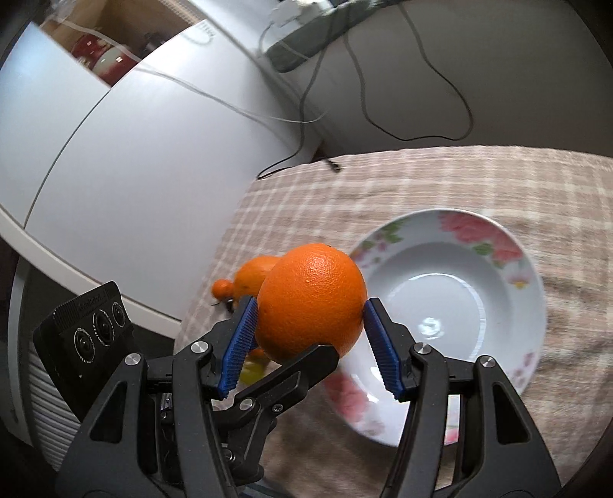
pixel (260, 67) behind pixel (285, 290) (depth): 37 centimeters
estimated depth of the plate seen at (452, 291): 15 centimeters
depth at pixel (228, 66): 43 centimeters
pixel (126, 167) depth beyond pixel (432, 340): 18 centimeters
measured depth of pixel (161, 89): 34 centimeters
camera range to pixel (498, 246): 13 centimeters
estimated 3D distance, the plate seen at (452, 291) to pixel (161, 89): 57 centimeters
